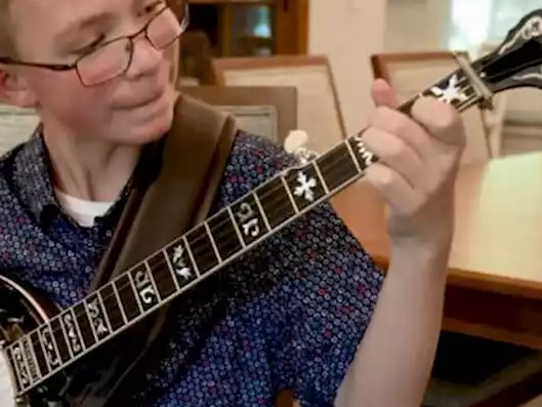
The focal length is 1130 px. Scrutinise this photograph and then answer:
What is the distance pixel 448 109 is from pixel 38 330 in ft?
1.50

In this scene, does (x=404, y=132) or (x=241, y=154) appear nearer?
(x=404, y=132)

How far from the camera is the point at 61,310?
1.07 meters

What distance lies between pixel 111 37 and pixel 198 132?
0.46ft

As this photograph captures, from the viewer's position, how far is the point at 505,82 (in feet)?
2.65

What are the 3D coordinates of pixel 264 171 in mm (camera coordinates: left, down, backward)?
(6, -30, -1068)

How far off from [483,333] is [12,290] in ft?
2.70

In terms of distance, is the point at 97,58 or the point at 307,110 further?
the point at 307,110

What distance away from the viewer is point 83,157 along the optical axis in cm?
109

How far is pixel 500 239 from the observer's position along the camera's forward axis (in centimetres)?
186

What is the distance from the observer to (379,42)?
4.49 m

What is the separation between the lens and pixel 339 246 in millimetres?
1018

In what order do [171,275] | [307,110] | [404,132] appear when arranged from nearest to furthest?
[404,132] < [171,275] < [307,110]

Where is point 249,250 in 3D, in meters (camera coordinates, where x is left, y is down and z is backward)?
(0.02, 0.04, -0.93)

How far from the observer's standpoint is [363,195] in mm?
2274

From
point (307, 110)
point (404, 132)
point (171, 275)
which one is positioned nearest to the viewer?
point (404, 132)

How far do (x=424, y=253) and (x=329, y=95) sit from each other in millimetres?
1833

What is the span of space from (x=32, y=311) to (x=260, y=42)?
2689 mm

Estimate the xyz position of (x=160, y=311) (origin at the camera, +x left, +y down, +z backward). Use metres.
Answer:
(0.10, 0.10, -1.00)

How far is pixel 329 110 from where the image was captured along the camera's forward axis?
8.76ft

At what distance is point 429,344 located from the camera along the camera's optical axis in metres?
0.93

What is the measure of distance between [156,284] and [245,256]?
110mm

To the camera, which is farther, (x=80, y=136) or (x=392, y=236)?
(x=80, y=136)
